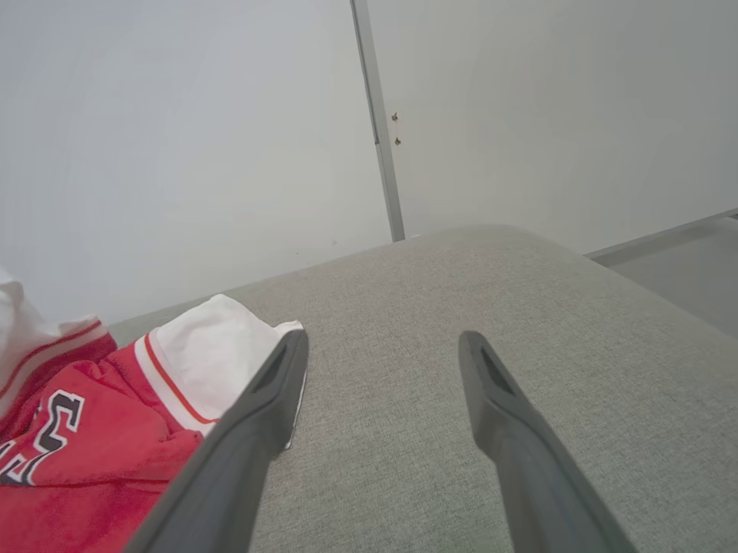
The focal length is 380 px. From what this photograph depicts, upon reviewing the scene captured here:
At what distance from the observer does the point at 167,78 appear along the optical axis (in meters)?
0.455

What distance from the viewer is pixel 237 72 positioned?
0.472 m

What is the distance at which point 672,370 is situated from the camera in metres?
0.228

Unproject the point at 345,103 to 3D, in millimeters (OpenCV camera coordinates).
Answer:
(-33, -239, 522)

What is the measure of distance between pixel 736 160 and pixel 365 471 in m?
1.116

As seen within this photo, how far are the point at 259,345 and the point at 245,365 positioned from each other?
0.064 ft

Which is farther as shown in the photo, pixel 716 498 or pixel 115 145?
pixel 115 145

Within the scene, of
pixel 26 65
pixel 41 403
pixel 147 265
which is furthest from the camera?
pixel 147 265

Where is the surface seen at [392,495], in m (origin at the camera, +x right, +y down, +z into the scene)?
(0.012, 0.113, 0.194)

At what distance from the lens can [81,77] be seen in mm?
430

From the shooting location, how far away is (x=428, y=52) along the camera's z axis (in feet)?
1.827

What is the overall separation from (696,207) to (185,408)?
43.76 inches

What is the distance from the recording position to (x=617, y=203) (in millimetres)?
785

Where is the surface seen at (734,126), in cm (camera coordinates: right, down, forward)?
(80.1, -33.0, 77.8)

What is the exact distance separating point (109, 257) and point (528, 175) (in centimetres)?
69.4

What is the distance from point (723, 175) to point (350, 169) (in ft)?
2.951

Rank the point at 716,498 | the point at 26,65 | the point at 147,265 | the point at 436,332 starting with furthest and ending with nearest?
the point at 147,265 > the point at 26,65 > the point at 436,332 > the point at 716,498

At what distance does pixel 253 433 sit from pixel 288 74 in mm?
515

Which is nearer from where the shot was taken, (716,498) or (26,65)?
(716,498)

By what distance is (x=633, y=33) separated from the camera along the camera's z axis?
0.627 meters

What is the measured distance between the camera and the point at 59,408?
209mm

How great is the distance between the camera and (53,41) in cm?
41.0

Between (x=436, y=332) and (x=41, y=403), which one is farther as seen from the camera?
(x=436, y=332)
